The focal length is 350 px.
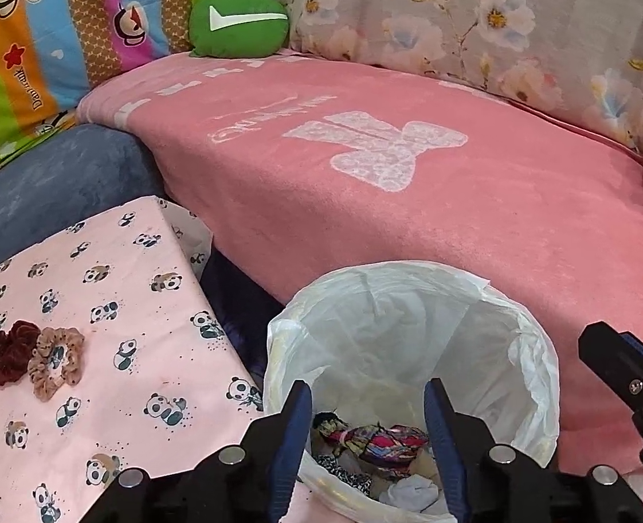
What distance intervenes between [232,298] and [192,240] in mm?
155

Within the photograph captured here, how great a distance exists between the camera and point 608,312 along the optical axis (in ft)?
0.922

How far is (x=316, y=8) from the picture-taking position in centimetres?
93.2

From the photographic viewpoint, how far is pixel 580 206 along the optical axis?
0.419m

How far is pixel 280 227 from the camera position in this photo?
1.616 feet

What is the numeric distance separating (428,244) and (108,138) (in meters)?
0.759

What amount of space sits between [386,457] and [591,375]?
10.20 inches

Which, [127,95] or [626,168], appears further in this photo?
[127,95]

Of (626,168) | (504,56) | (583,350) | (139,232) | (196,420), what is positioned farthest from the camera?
(504,56)

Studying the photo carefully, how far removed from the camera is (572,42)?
1.842 feet

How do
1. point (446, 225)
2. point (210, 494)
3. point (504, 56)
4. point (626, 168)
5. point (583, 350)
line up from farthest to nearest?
1. point (504, 56)
2. point (626, 168)
3. point (446, 225)
4. point (583, 350)
5. point (210, 494)

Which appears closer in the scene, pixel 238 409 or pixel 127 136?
pixel 238 409

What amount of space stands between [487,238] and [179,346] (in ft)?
1.084

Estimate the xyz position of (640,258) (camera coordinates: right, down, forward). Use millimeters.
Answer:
(439, -17, 341)

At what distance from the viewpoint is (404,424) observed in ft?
1.370

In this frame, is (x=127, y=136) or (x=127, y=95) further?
(x=127, y=95)

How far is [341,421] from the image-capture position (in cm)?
42.7

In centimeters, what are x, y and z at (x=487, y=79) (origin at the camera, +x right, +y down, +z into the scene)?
(42.9, -50.9, 79.0)

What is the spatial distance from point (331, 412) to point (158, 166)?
611 millimetres

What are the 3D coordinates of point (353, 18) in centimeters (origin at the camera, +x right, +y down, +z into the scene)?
(7.0, -76.0, 90.5)

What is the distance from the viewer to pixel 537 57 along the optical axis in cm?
65.0

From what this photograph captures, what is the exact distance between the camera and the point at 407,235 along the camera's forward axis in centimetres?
37.2

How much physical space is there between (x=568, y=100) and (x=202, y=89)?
0.893m
